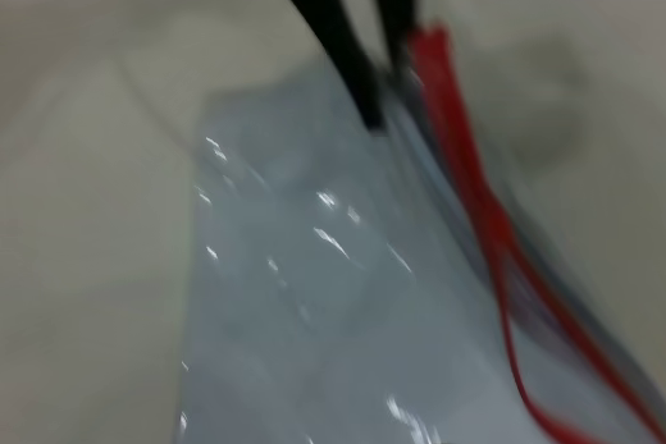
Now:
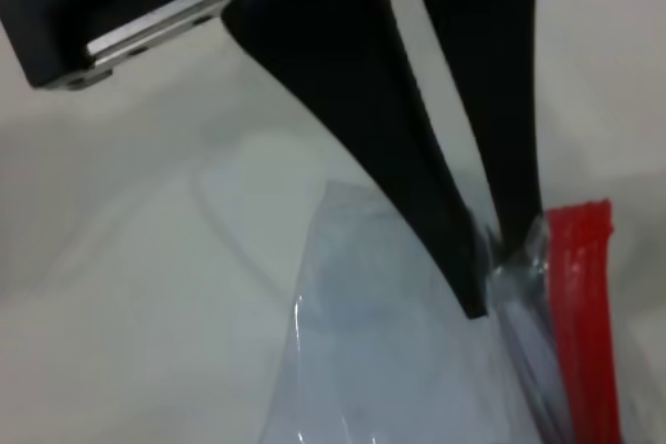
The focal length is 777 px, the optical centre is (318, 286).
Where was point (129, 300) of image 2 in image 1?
[75, 228]
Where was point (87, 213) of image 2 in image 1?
[31, 139]
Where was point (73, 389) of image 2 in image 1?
[18, 311]
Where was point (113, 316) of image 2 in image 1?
[58, 243]
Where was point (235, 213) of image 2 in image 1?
[181, 150]
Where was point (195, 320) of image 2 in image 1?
[140, 251]
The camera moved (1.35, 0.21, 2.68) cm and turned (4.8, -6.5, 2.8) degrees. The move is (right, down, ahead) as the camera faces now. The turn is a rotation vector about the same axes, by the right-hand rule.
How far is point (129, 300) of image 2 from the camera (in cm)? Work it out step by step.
In image 1: (75, 228)
Lens distortion: small
Without the rotation = (75, 228) rotated by (-4.8, 6.5, -2.8) degrees = (168, 303)
Disparity in x = 168 − 129 = 39 px
Pixels from centre = 168 − 318 = -150 px
Depth = (focal length × move right − pixels from centre × move ahead) / disparity = (777 × 1.35 − (-150) × 2.68) / 39 = (1048.95 − (-402)) / 39 = 1450.95 / 39 = 37.2 cm
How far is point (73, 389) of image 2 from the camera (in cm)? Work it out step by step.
In image 1: (18, 311)
Lens distortion: small
Without the rotation = (18, 311) rotated by (-4.8, 6.5, -2.8) degrees = (117, 387)
Disparity in x = 117 − 73 = 44 px
Pixels from centre = 117 − 318 = -201 px
Depth = (focal length × move right − pixels from centre × move ahead) / disparity = (777 × 1.35 − (-201) × 2.68) / 44 = (1048.95 − (-538.68)) / 44 = 1587.63 / 44 = 36.1 cm
